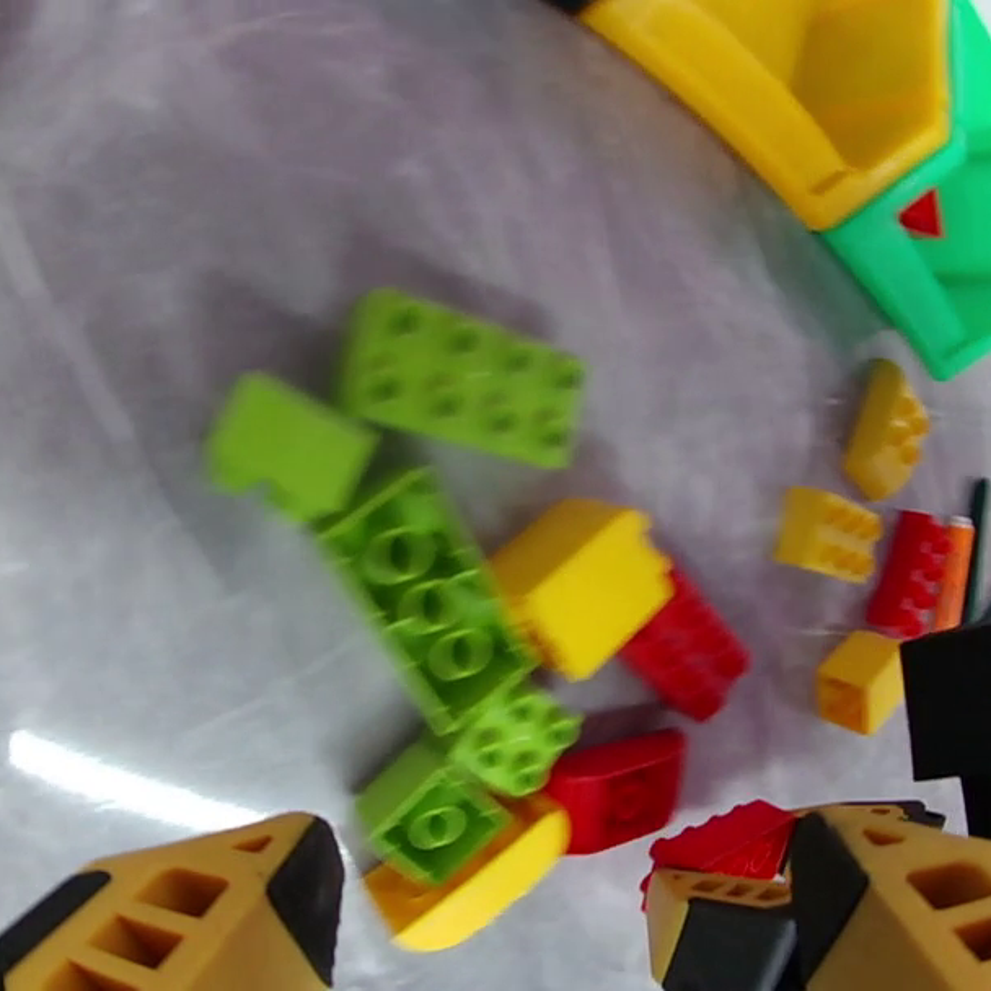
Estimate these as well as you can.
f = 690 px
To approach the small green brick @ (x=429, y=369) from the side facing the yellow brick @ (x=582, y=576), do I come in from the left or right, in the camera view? right
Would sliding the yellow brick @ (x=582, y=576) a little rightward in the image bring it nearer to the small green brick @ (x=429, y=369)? no
